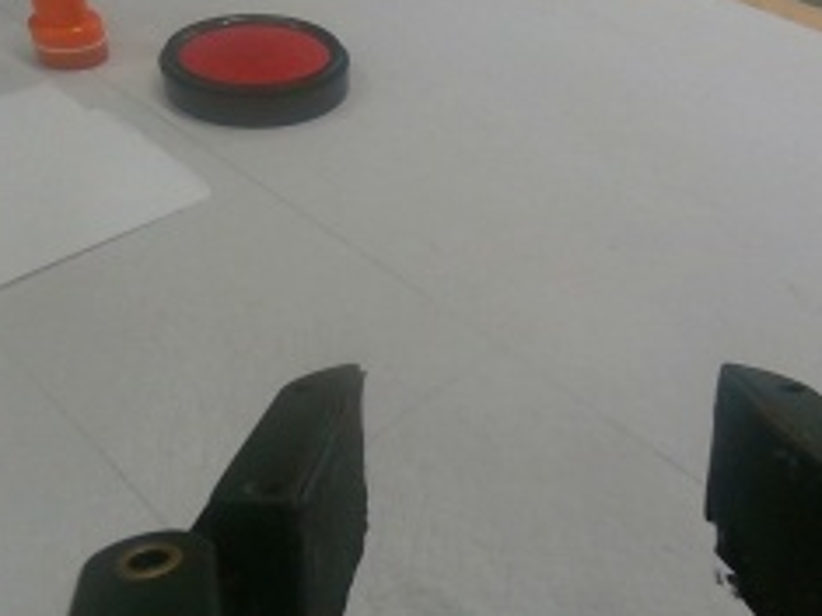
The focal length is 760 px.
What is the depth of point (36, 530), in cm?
15.3
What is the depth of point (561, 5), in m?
0.38
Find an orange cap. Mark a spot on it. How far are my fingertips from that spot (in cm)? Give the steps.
Where the fingertips would meet: at (531, 425), depth ~ 11.2 cm
Orange cap: at (68, 33), depth ~ 28.0 cm
Forward = object depth - fingertip depth = 28.0 - 11.2 = 16.8 cm
Right of the fingertips ~ -15.8 cm
Down from the fingertips ~ -13.5 cm
Total distance = sqrt(forward**2 + right**2 + down**2) = sqrt(16.8**2 + (-15.8)**2 + (-13.5)**2) = 26.7 cm
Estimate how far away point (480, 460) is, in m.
0.17
